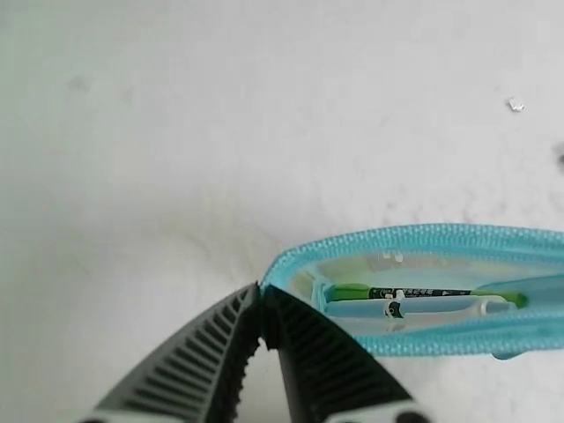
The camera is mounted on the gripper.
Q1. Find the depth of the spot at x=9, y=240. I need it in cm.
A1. about 32 centimetres

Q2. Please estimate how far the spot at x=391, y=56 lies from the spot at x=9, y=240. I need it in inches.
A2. about 13 inches

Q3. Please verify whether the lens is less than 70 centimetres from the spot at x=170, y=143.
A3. yes

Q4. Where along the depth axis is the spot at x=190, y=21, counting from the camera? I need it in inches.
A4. about 13 inches

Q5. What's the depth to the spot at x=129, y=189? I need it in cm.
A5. about 31 centimetres

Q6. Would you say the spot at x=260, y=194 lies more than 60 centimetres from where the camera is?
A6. no

